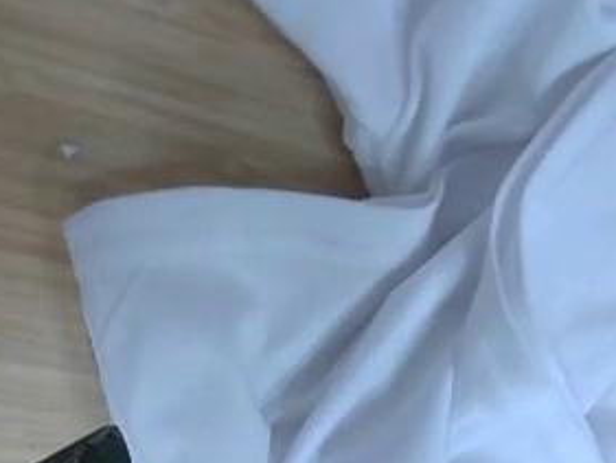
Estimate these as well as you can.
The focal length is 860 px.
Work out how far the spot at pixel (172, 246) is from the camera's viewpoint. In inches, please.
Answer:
Roughly 8.5 inches.
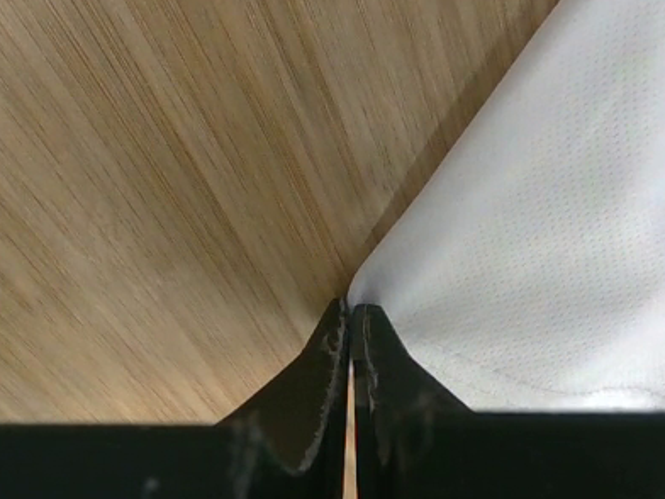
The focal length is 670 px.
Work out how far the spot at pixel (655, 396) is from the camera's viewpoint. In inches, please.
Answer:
Roughly 6.9 inches.
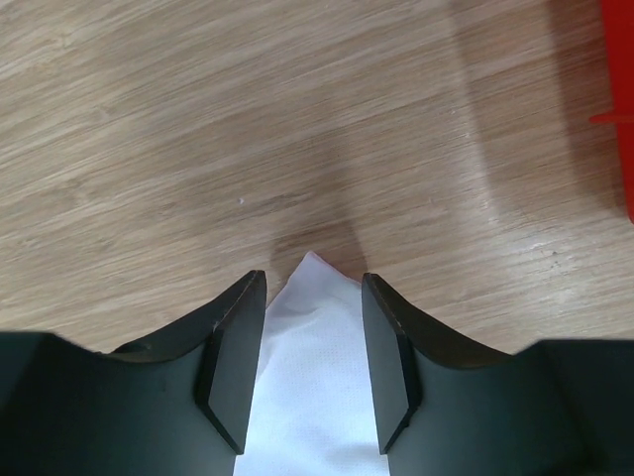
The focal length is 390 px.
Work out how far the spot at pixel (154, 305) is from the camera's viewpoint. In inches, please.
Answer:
Roughly 6.9 inches.
